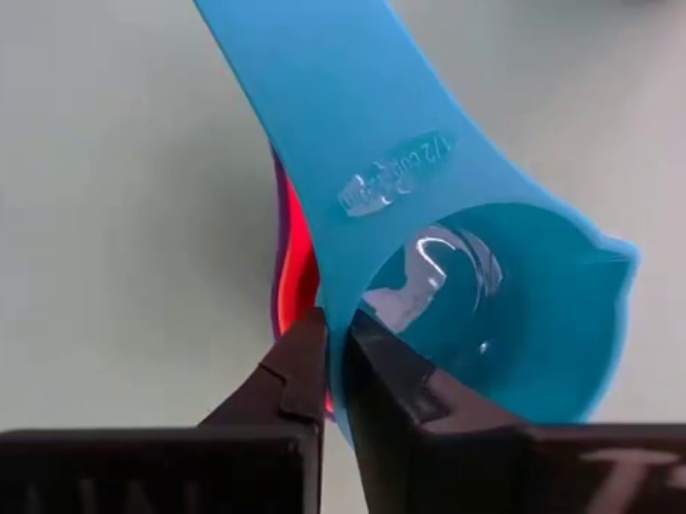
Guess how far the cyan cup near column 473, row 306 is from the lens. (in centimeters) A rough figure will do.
14 centimeters

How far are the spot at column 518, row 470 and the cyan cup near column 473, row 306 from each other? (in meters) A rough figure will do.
0.10 meters

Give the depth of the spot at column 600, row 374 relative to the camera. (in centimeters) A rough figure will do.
12 centimeters

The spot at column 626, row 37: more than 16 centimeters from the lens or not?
yes

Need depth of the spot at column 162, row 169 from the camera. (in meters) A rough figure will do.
0.18 meters

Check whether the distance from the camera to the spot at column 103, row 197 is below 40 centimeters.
yes

